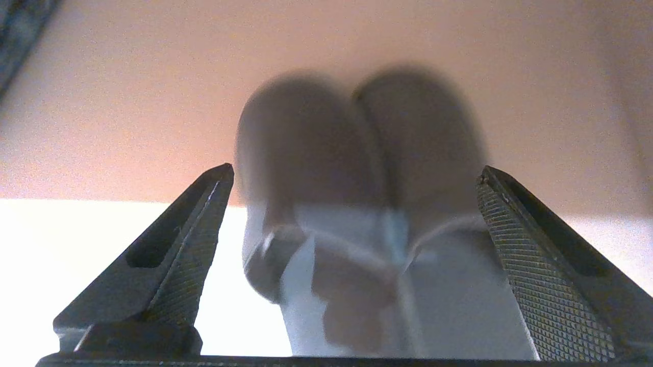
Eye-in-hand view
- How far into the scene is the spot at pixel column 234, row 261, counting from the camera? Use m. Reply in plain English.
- Depth: 0.265 metres.
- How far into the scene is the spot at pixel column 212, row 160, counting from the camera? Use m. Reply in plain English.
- Depth: 0.298 metres.
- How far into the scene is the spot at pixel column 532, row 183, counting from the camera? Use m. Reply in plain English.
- Depth: 0.263 metres.
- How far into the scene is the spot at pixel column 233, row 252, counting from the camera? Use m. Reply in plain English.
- Depth: 0.267 metres.
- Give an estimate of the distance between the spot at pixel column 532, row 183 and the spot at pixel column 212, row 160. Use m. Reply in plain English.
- About 0.270 metres.
